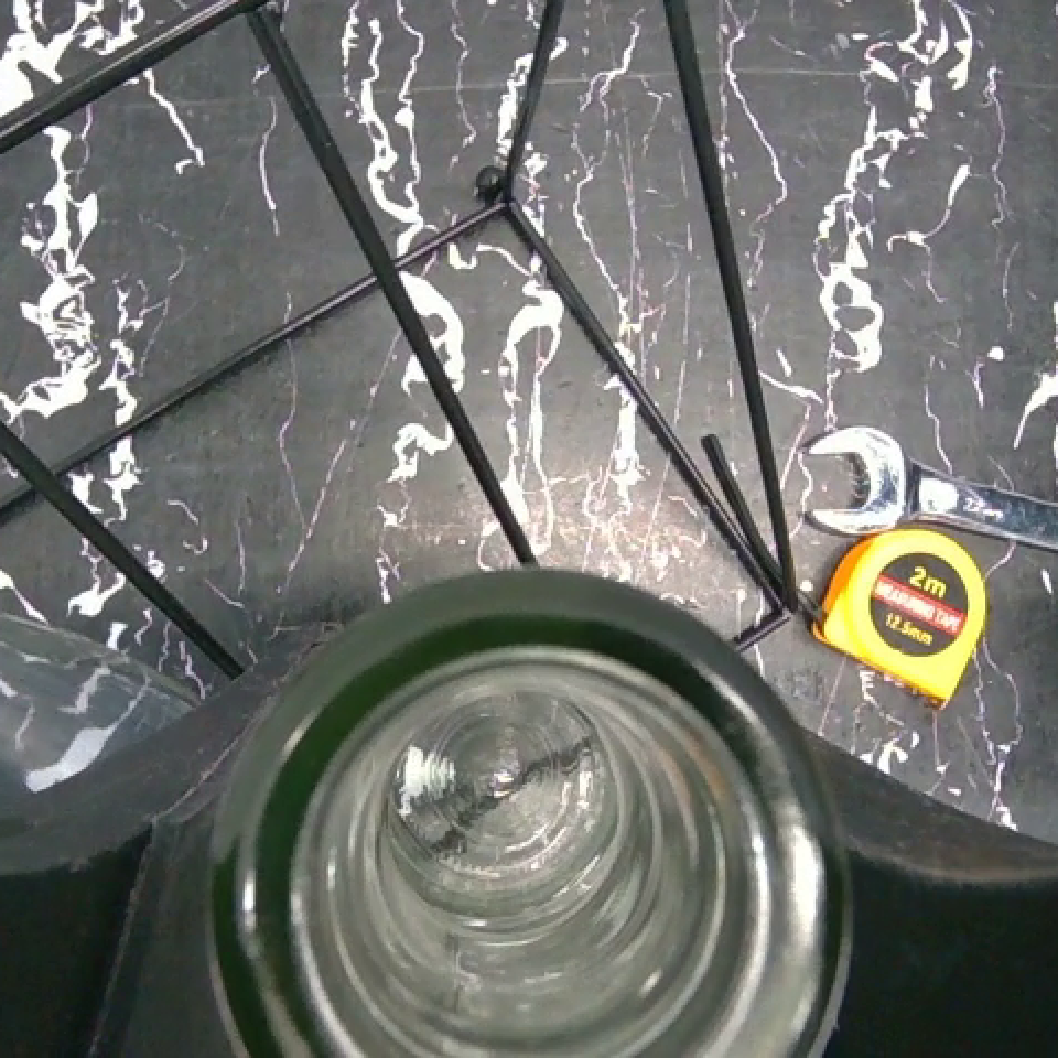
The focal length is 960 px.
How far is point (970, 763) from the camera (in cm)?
37.9
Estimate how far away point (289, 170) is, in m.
0.36
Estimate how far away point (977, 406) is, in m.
0.39
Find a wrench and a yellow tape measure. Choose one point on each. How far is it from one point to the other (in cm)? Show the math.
Wrench: pixel (904, 494), depth: about 37.4 cm
Yellow tape measure: pixel (904, 605), depth: about 35.8 cm
Offset in the image plane: about 4.3 cm
Depth offset = 37.4 - 35.8 = 1.6 cm
Straight-line distance = sqrt(offset in the image plane^2 + depth offset^2) = sqrt(4.3^2 + 1.6^2) = 4.6 cm
